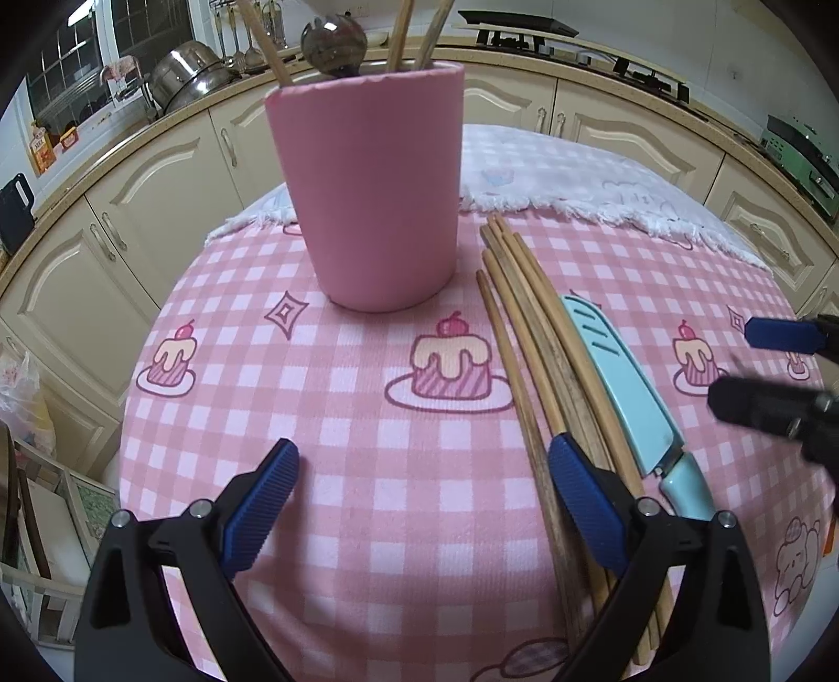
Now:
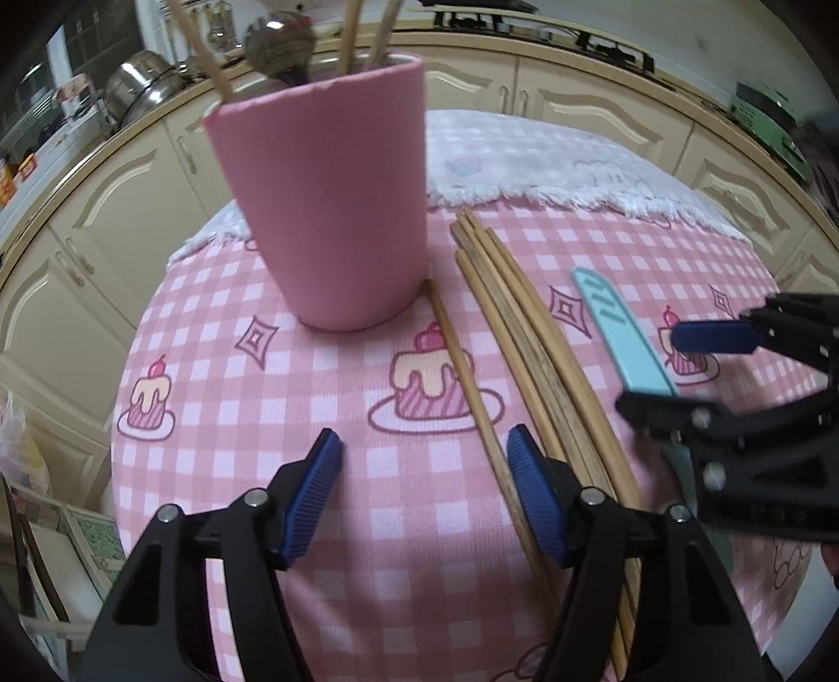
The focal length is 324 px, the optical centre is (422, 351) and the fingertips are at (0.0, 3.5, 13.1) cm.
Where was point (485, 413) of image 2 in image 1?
[498, 399]
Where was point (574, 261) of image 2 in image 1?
[595, 270]
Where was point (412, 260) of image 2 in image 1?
[441, 253]
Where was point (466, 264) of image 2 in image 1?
[492, 262]
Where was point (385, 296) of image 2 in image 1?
[414, 282]
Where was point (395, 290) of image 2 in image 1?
[422, 279]
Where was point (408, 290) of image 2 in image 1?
[435, 280]
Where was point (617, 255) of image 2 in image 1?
[638, 269]
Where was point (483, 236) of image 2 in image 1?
[511, 239]
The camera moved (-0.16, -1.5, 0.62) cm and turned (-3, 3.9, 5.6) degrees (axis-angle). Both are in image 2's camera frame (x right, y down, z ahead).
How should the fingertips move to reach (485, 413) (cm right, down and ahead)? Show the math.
Same point in image 1: (498, 399)
Lens distortion: small
With the camera's turn undone = (498, 399) rotated by (3, -3.9, -5.6) degrees = (478, 375)
Disparity in y = 375 - 413 = -38 px
Pixels from centre = 375 - 351 = 24 px
Depth = (focal length · move down - pixels from centre · move ahead) / disparity = (324 · (-1.5) - 24 · 0.62) / (-38) = (-486 - 14.88) / (-38) = -500.88 / (-38) = 13.2 cm
Right of the camera = (x - centre x) · depth / focal length = (485 - 422) · 13.2 / 324 = 2.6 cm
Down from the camera = (y - centre y) · depth / focal length = (413 - 351) · 13.2 / 324 = 2.5 cm
Offset = (right, down, depth) - fingertips = (2.6, 2.5, 13.2) - (0.0, 3.5, 13.1) = (2.6, -1.0, 0.1) cm
Between the fingers? maybe
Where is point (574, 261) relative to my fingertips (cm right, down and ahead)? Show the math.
Same point in image 1: (595, 270)
Lens distortion: too large to triangulate
Depth ≈ 17.0 cm
Right of the camera ≈ 8.9 cm
Down from the camera ≈ -5.3 cm
Offset = (right, down, depth) - fingertips = (8.9, -5.3, 17.0) - (0.0, 3.5, 13.1) = (8.9, -8.8, 3.9) cm
Between the fingers? no
